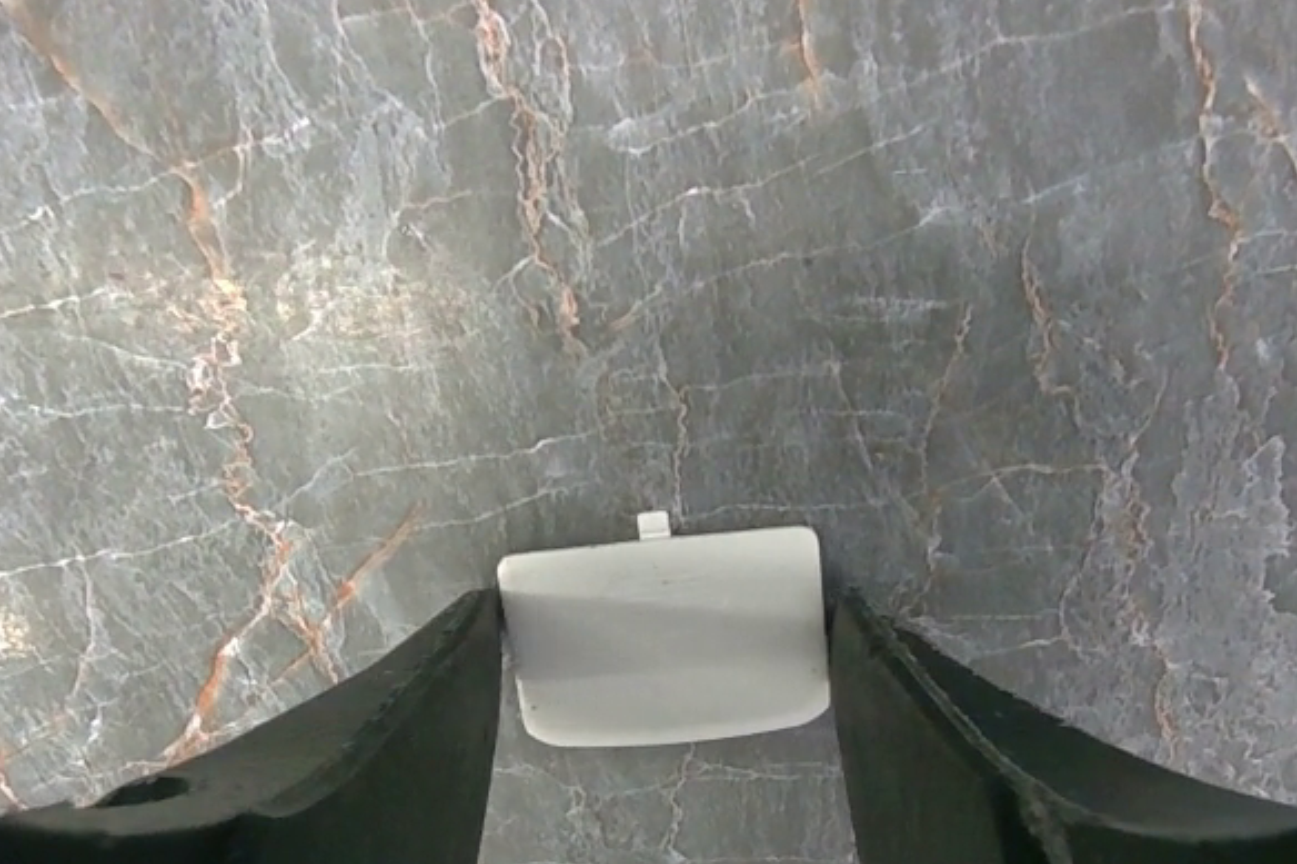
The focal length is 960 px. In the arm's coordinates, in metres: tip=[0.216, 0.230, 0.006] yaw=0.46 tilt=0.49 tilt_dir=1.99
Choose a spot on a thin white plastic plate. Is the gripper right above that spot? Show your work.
Thin white plastic plate: at (669, 649)
Where the gripper would land: (664, 604)
Gap right in the picture ≈ 0.001 m
Gap up in the picture ≈ -0.007 m
Picture right, in the arm's axes = (cos(yaw), sin(yaw)) = (cos(0.46), sin(0.46)) = (0.896, 0.444)
Picture up, in the arm's axes = (-sin(yaw), cos(yaw)) = (-0.444, 0.896)
Move = gap right × picture right + gap up × picture up = 0.001 × (0.896, 0.444) + (-0.007) × (-0.444, 0.896) = (0.004, -0.006) m
New position = tip + move = (0.216, 0.230) + (0.004, -0.006) = (0.220, 0.224) m
Length of the move = √(0.004² + (-0.006)²) = 0.007 m
Lined up (within 0.02 m)? 0.007 < 0.02, so yes
